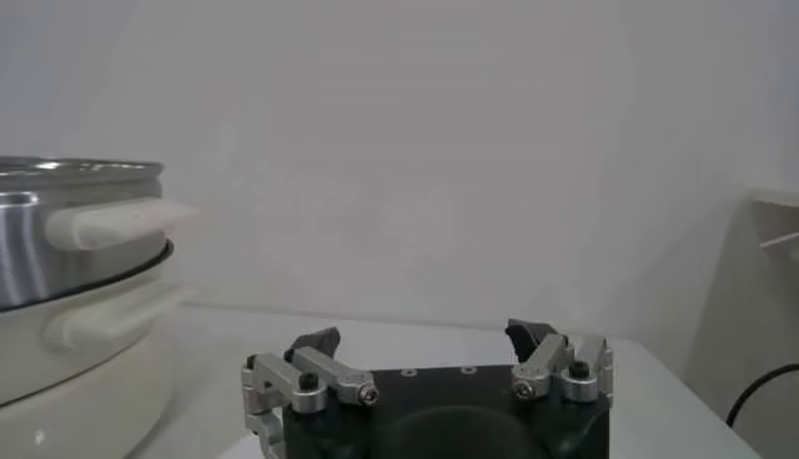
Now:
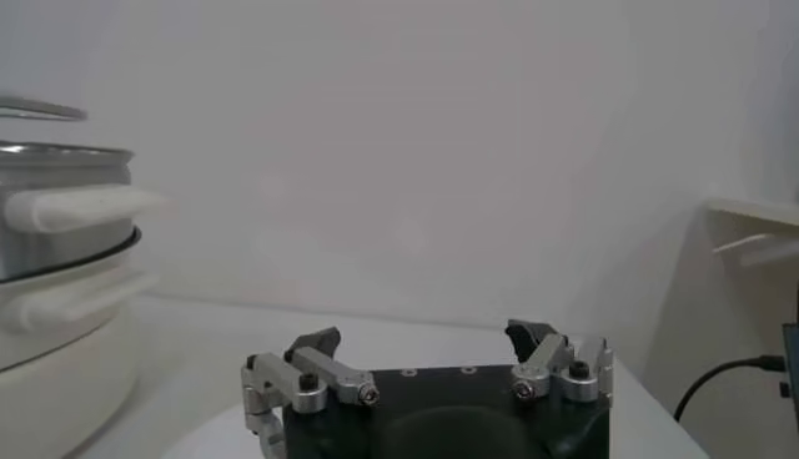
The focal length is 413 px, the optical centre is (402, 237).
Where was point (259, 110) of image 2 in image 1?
[282, 117]
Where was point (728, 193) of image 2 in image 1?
[775, 185]
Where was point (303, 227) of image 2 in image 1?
[330, 234]
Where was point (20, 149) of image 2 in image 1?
[55, 165]
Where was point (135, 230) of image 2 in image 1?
[168, 243]
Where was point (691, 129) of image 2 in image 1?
[731, 118]
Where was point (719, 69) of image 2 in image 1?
[763, 53]
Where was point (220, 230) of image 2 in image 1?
[247, 239]
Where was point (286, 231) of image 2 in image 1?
[313, 238]
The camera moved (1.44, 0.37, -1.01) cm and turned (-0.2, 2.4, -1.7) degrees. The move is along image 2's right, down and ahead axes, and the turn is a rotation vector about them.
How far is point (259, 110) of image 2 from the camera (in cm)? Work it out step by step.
Same point in image 1: (282, 117)
Lens distortion: small
With the camera's turn undone = (282, 117) rotated by (0.2, -2.4, 1.7) degrees = (267, 110)
Parallax in x = 267 - 259 = 8 px, too small to triangulate
Estimated depth ≈ 55.2 cm
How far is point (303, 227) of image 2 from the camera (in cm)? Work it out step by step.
Same point in image 1: (330, 234)
Lens distortion: small
With the camera's turn undone = (330, 234) rotated by (0.2, -2.4, 1.7) degrees = (312, 230)
Parallax in x = 312 - 303 = 9 px, too small to triangulate
Estimated depth ≈ 58.6 cm
